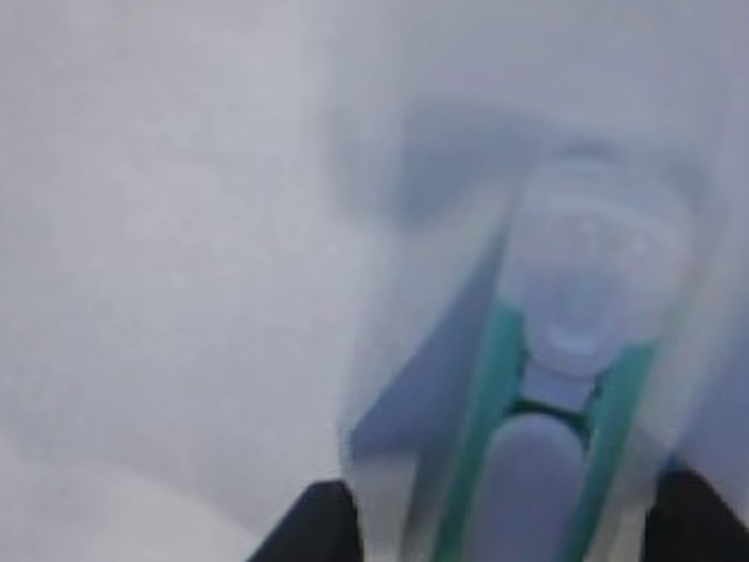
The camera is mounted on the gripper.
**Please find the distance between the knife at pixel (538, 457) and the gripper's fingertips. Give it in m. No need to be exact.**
0.02

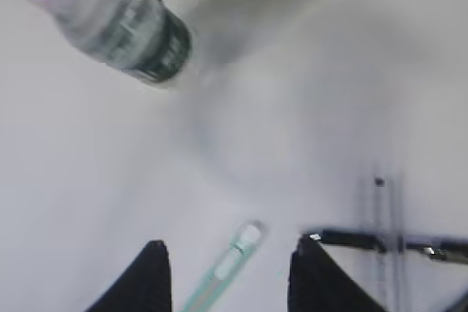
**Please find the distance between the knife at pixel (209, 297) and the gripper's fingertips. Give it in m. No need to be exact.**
0.28

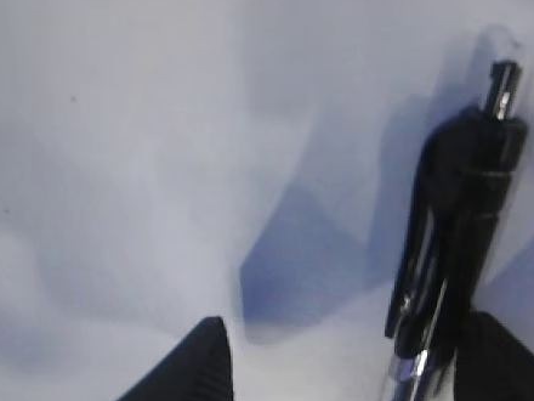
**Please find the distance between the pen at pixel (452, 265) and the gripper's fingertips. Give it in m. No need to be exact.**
0.03

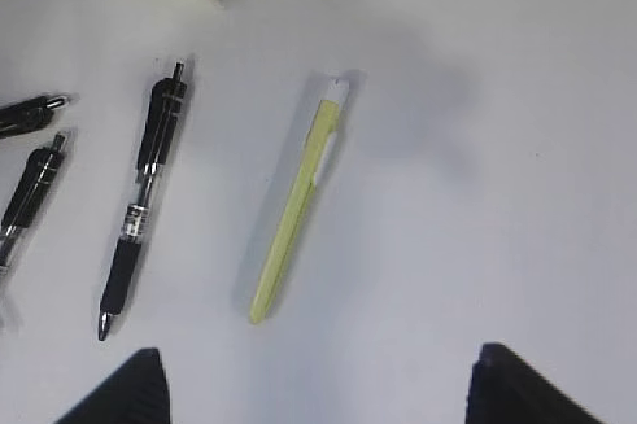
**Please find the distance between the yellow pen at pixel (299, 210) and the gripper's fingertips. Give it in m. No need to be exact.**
0.19

